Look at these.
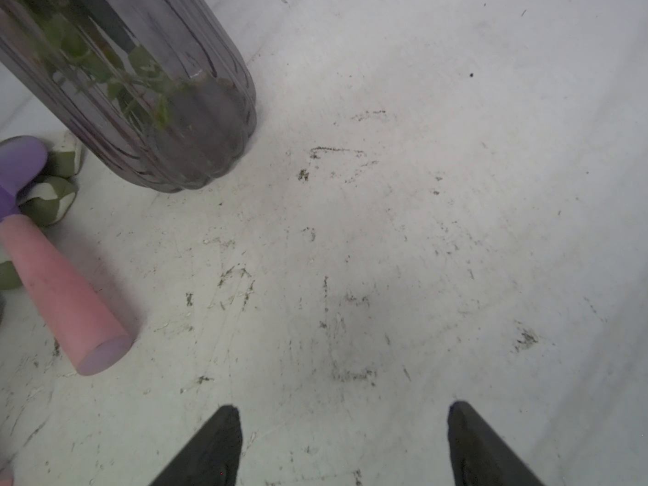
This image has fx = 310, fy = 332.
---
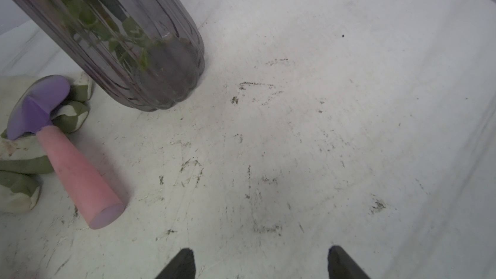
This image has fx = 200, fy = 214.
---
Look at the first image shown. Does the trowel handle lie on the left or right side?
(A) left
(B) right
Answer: (A)
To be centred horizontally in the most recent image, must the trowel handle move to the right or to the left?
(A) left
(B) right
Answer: (B)
